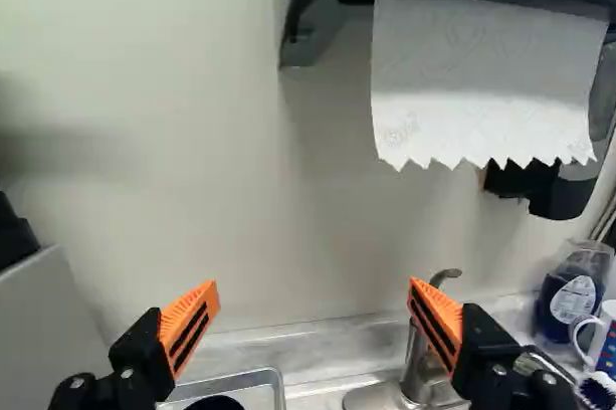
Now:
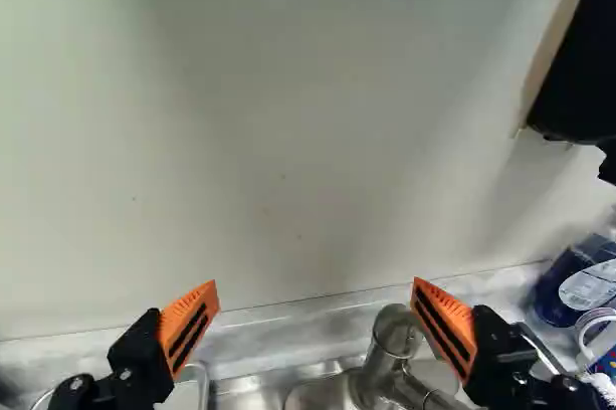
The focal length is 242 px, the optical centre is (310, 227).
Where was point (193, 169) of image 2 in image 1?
[301, 214]
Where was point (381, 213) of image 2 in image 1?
[405, 244]
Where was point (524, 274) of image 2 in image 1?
[521, 299]
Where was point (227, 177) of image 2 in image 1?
[318, 219]
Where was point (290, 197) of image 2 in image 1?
[350, 232]
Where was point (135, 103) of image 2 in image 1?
[284, 182]
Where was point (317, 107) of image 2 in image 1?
[368, 183]
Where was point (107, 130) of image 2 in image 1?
[267, 194]
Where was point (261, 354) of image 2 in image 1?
[319, 365]
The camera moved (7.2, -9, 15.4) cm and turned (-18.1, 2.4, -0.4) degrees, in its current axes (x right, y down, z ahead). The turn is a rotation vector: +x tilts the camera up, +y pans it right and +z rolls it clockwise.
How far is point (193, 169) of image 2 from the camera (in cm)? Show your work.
Same point in image 1: (301, 214)
Lens distortion: small
With the camera's turn undone = (301, 214) rotated by (18.1, -2.4, 0.4) degrees = (290, 133)
Disparity in x = 290 - 193 = 97 px
Pixels from centre = 290 - 310 = -20 px
Depth = (focal length * move right - pixels from centre * move ahead) / disparity = (242 * 7.2 - (-20) * 15.4) / 97 = (1742.4 - (-308)) / 97 = 2050.4 / 97 = 21.1 cm
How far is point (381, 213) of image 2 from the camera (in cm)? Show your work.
Same point in image 1: (405, 244)
Lens distortion: small
With the camera's turn undone = (405, 244) rotated by (18.1, -2.4, 0.4) degrees = (396, 167)
Disparity in y = 167 - 213 = -46 px
Pixels from centre = 167 - 227 = -60 px
Depth = (focal length * move down - pixels from centre * move ahead) / disparity = (242 * (-9) - (-60) * 15.4) / (-46) = (-2178 - (-924)) / (-46) = -1254 / (-46) = 27.3 cm
